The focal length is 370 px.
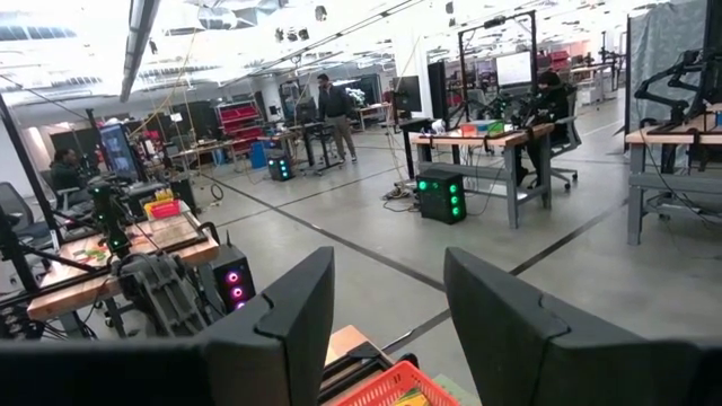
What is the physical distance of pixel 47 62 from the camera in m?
4.308

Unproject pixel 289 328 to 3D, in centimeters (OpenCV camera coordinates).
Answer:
(-1.2, 2.2, 6.2)

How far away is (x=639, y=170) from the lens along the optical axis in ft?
9.164

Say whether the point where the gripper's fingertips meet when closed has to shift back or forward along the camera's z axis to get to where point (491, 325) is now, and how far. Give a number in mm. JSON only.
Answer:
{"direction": "back", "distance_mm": 33}

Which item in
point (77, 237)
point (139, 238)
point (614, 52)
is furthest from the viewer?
point (614, 52)

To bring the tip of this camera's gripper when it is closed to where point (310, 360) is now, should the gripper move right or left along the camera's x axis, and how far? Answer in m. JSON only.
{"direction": "left", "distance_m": 0.021}

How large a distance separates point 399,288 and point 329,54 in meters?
4.454

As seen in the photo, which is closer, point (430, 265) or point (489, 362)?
point (489, 362)

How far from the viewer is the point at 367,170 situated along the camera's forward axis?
6215 mm

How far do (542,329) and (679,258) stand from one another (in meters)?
3.260

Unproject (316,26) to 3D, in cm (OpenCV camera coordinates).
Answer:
(-66.3, -270.3, 567.1)

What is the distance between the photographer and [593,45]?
17.503 feet

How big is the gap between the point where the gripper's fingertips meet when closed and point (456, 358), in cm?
215.9

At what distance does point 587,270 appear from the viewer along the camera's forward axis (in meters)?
2.550

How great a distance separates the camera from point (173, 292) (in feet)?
1.690

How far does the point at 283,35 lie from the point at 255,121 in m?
1.438

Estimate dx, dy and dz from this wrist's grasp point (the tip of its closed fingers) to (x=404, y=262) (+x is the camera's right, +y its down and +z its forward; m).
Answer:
(0.378, 0.510, 3.042)

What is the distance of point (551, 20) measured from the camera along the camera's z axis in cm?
503.6

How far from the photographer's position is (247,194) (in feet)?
20.011

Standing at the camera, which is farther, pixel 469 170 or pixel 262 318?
pixel 469 170

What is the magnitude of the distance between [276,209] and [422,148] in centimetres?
221.8

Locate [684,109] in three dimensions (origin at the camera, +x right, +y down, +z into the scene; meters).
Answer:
(2.227, -0.620, 2.490)

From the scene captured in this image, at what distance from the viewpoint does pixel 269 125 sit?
20.276 feet

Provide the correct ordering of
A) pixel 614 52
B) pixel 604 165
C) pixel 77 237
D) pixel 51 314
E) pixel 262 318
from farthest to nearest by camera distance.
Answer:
pixel 614 52
pixel 604 165
pixel 77 237
pixel 51 314
pixel 262 318

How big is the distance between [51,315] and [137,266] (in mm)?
1430

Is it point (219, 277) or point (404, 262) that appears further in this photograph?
point (404, 262)

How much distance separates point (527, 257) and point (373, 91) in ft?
13.175
